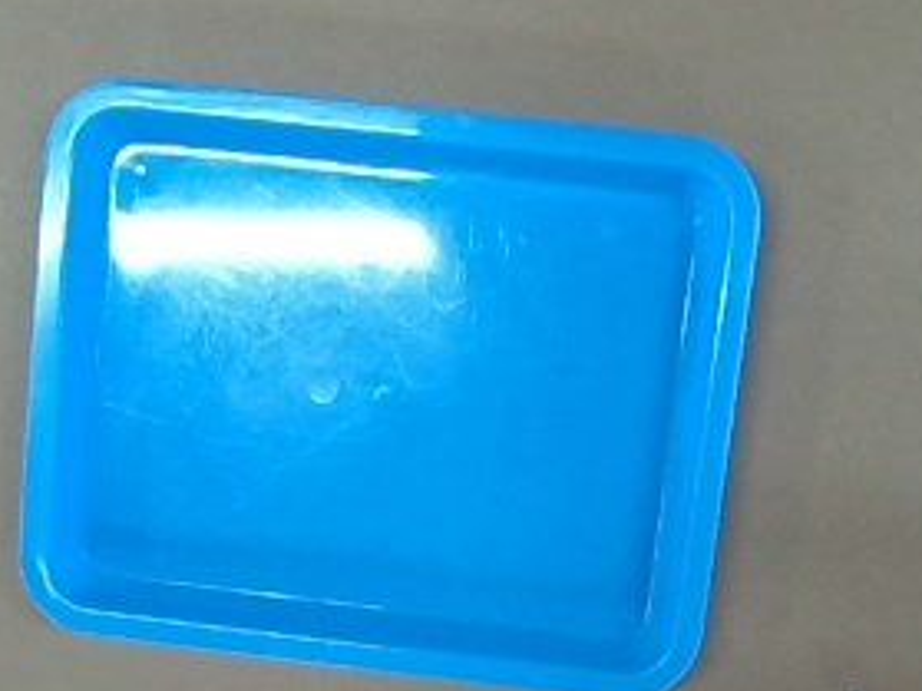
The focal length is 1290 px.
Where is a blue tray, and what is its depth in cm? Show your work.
Location: (388, 371)
Endpoints: (36, 348), (732, 426)
Apparent size = √((732 - 36)² + (426 - 348)²) = 700 px
Actual size ≈ 33.3 cm
Distance = focal length · actual size / apparent size = 1290 · 33.3 / 700 = 61.4 cm
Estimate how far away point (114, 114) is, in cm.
59.8
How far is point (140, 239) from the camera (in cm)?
62.6
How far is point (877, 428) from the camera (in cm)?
61.8
